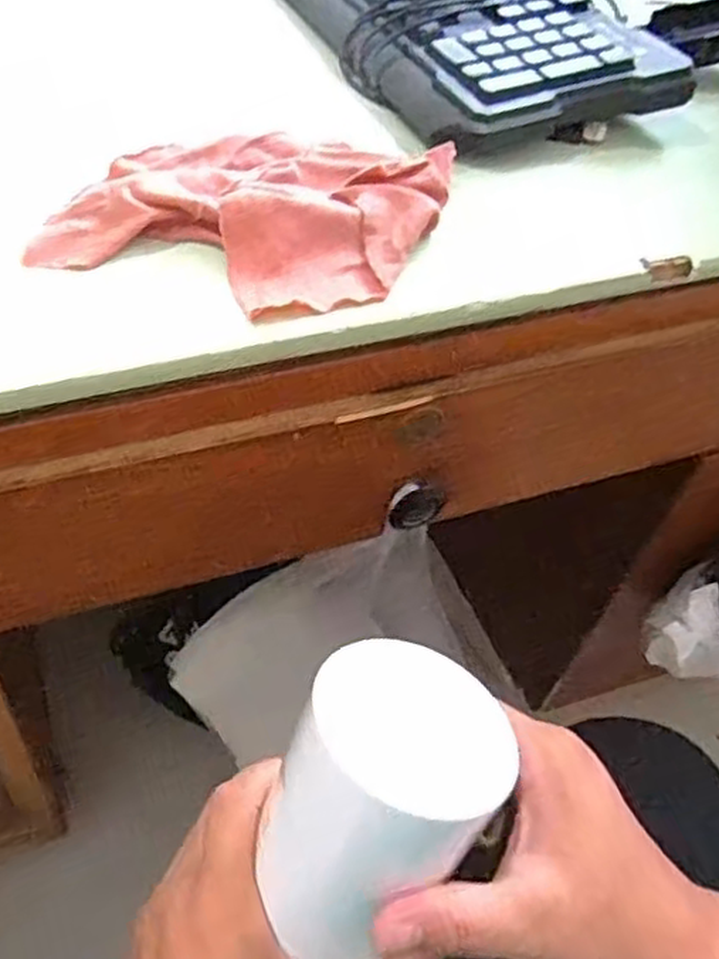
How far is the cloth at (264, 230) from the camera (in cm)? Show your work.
Edges: (55, 214), (428, 238)
True size: about 18.2 cm
Size in pixels = sqrt((428 - 55)^2 + (238 - 214)^2) = 374 px
Focal length: about 820 px
Distance from the camera = focal length * true size / size in pixels = 820 * 18.2 / 374 = 39.9 cm
